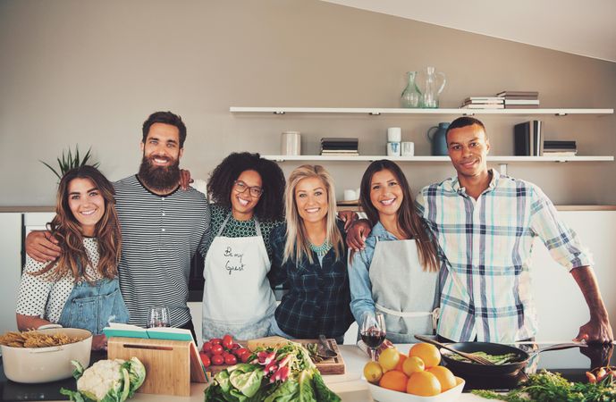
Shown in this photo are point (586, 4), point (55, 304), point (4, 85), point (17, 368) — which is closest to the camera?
point (17, 368)

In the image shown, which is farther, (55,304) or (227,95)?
(227,95)

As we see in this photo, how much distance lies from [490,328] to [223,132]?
3186 millimetres

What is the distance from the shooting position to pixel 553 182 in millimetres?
4754

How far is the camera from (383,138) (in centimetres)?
471

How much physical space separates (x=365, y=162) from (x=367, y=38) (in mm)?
1164

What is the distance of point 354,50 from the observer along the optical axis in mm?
4730

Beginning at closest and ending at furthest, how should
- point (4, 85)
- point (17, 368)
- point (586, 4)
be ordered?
point (17, 368)
point (586, 4)
point (4, 85)

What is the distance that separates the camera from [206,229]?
250cm

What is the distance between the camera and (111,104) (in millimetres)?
4680

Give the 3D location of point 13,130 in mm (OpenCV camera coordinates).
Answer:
(-2712, -647, 4652)

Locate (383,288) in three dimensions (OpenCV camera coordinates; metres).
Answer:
(0.32, 0.37, 2.15)

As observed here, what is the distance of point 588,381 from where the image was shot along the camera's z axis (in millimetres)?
1415

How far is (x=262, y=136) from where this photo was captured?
468 centimetres

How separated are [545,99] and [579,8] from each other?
101 centimetres

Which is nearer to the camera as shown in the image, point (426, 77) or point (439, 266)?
point (439, 266)

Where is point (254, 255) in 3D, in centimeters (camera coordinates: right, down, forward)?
(-25, 26, 236)

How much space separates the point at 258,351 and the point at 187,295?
1.24 m

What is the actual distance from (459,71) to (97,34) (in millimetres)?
3401

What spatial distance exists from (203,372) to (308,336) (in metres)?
0.77

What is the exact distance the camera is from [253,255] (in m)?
2.36

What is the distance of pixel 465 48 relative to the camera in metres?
4.75

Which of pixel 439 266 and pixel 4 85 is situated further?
pixel 4 85
